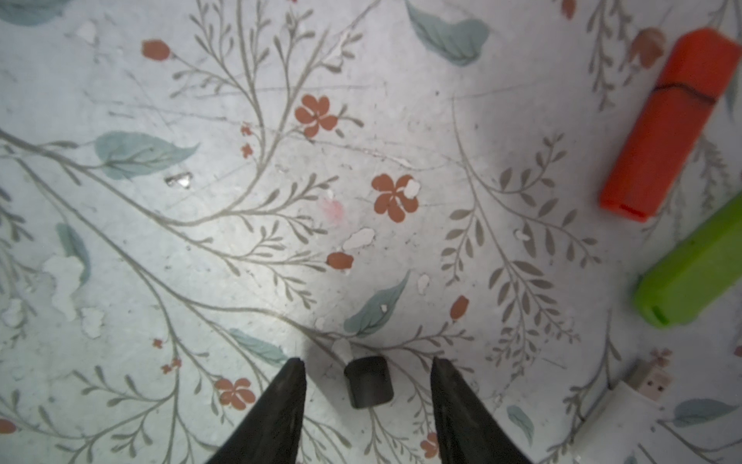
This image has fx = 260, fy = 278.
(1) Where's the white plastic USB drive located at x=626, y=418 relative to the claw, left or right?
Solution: right
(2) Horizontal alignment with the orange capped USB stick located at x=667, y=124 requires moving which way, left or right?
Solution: right
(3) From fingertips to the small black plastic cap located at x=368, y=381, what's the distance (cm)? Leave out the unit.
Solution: 0.4
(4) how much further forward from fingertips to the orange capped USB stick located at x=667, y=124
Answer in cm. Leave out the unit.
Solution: 2.7
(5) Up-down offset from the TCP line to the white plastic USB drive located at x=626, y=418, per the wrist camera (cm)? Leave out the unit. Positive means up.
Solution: -2.5
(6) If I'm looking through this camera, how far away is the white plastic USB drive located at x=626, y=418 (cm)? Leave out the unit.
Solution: 10.6
